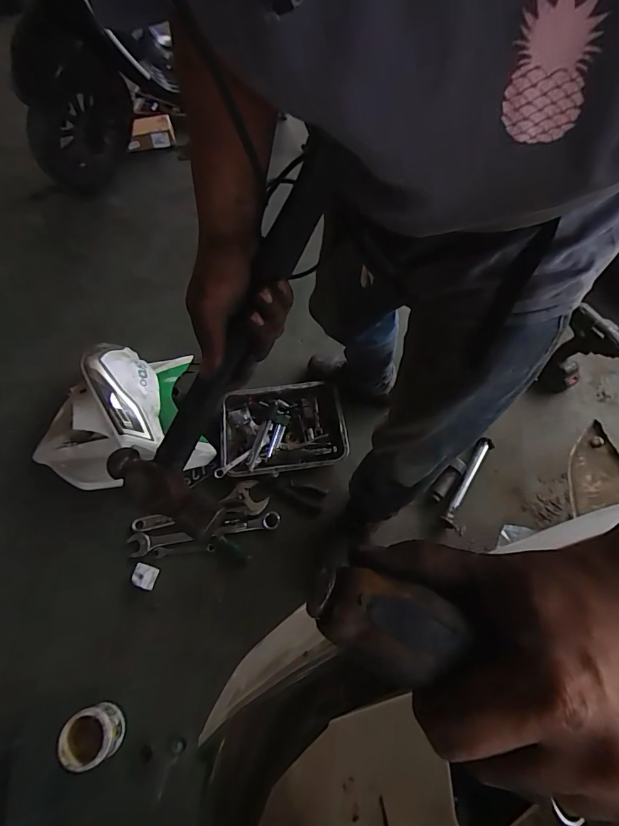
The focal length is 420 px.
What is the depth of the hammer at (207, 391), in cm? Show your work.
Opposite edges: (313, 128), (181, 528)
True size across the view ≈ 34.8 cm
Size in pixels = √((313 − 181)² + (528 − 128)²) = 421 px
Depth = focal length × true size ÷ size in pixels = 420 × 34.8 ÷ 421 = 34.7 cm
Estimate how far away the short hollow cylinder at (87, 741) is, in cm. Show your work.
Opposite edges: (91, 706), (91, 770)
True size across the view ≈ 13.6 cm
Size in pixels = 770 − 706 = 64 px
Depth = focal length × true size ÷ size in pixels = 420 × 13.6 ÷ 64 = 89.2 cm
